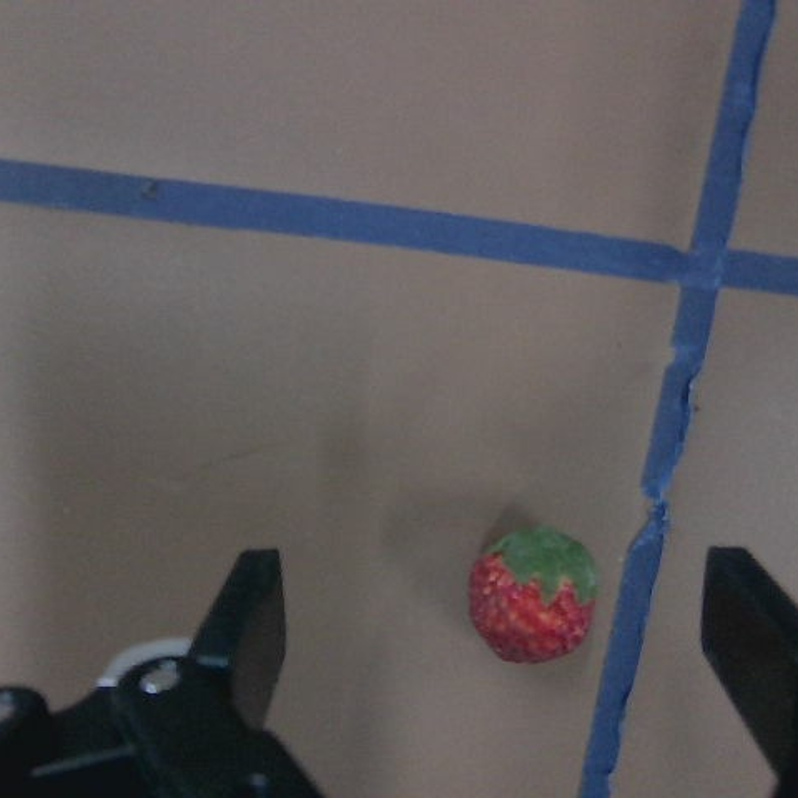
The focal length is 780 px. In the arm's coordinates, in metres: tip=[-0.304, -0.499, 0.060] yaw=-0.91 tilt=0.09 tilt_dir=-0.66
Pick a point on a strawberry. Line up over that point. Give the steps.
Strawberry: pixel (531, 581)
Going straight down, the gripper lands at: (466, 506)
Error right in the picture ≈ 0.013 m
Error up in the picture ≈ -0.011 m
Picture right, in the arm's axes = (cos(yaw), sin(yaw)) = (cos(-0.91), sin(-0.91)) = (0.614, -0.790)
Picture up, in the arm's axes = (-sin(yaw), cos(yaw)) = (0.790, 0.614)
Move = error right × picture right + error up × picture up = 0.013 × (0.614, -0.790) + (-0.011) × (0.790, 0.614) = (-0.001, -0.017) m
Target = tip + move = (-0.304, -0.499) + (-0.001, -0.017) = (-0.305, -0.516) m
Distance to move = √((-0.001)² + (-0.017)²) = 0.017 m
Lined up before moving (within 0.02 m)? 0.017 < 0.02, so yes
